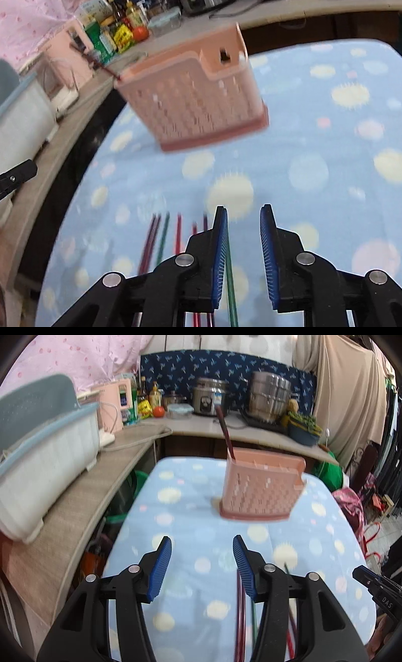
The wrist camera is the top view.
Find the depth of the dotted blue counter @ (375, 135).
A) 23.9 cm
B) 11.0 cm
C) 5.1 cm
A
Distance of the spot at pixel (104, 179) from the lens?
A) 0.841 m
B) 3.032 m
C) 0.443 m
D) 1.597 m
C
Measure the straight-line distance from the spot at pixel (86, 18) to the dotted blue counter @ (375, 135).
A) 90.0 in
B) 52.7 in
B
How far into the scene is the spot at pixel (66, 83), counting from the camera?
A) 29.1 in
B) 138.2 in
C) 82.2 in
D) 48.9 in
A
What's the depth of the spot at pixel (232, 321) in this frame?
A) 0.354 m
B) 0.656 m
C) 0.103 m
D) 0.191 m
D
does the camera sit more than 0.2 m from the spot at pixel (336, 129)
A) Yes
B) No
A
